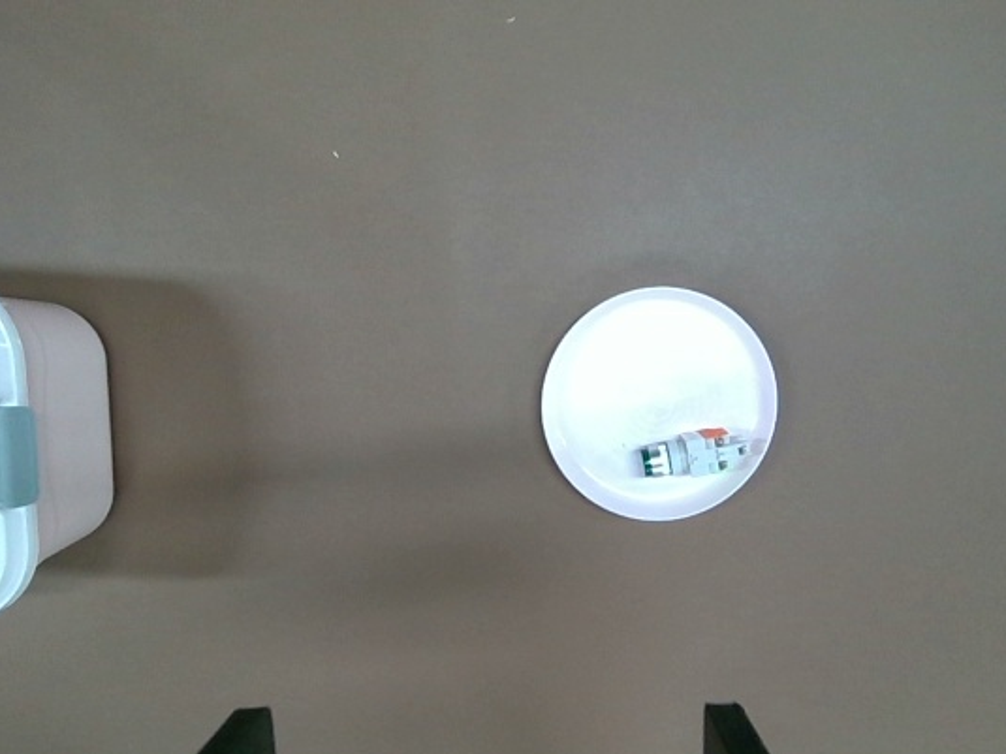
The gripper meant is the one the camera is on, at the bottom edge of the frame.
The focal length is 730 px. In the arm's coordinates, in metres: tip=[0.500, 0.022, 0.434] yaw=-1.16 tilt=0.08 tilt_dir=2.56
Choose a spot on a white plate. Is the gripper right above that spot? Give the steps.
White plate: pixel (657, 365)
Where the gripper would land: (556, 443)
Gap right in the image ≈ 0.080 m
Gap up in the image ≈ 0.061 m
Image right, in the arm's axes = (cos(yaw), sin(yaw)) = (cos(-1.16), sin(-1.16)) = (0.399, -0.917)
Image up, in the arm's axes = (-sin(yaw), cos(yaw)) = (0.917, 0.399)
Move = gap right × image right + gap up × image up = 0.080 × (0.399, -0.917) + 0.061 × (0.917, 0.399) = (0.088, -0.049) m
Target = tip + move = (0.500, 0.022) + (0.088, -0.049) = (0.588, -0.027) m
Length of the move = √(0.088² + (-0.049)²) = 0.101 m
Lined up (within 0.02 m)? 0.101 ≥ 0.02, so no
